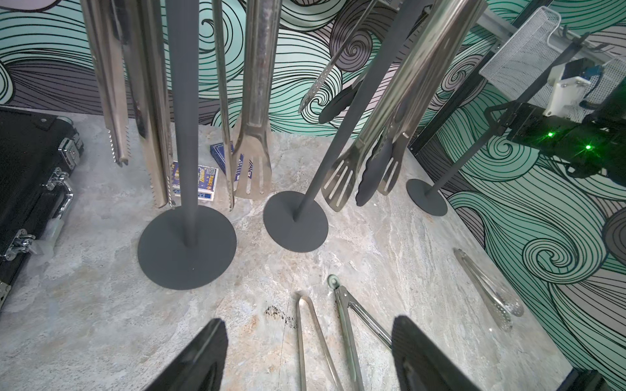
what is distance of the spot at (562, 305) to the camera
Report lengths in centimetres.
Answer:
Approximately 55.8 centimetres.
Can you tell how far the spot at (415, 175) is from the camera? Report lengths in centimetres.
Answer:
74.6 centimetres, roughly.
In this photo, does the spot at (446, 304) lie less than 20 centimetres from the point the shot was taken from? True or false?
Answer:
false
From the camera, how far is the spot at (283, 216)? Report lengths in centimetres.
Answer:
The camera is 45.4 centimetres from the spot at (283, 216).
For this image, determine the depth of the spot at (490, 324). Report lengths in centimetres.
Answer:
Estimated at 48.4 centimetres.
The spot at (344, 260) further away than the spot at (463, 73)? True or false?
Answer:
false
